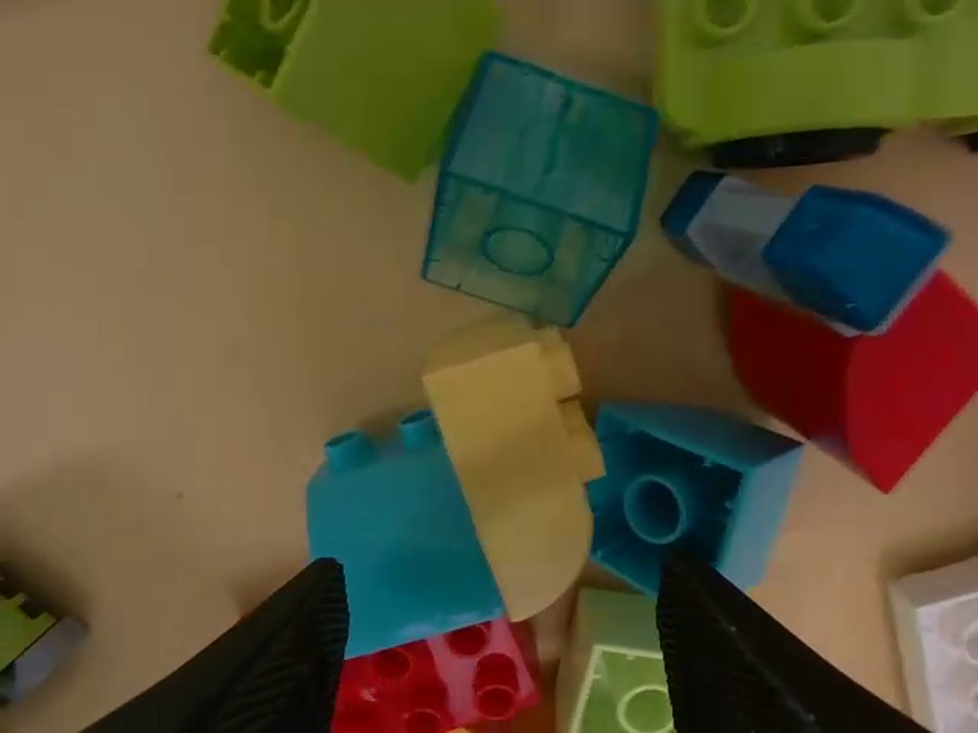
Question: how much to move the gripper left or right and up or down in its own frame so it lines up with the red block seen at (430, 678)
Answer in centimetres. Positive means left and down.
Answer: [+1.5, +3.7]

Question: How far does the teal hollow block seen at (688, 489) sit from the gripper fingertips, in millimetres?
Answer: 42

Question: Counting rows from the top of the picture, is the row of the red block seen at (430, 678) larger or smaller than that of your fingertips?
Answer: larger

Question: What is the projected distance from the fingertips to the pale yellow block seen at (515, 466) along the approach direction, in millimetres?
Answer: 14

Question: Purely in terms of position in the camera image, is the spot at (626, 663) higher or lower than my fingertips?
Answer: lower

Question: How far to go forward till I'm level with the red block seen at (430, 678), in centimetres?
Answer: 1.1

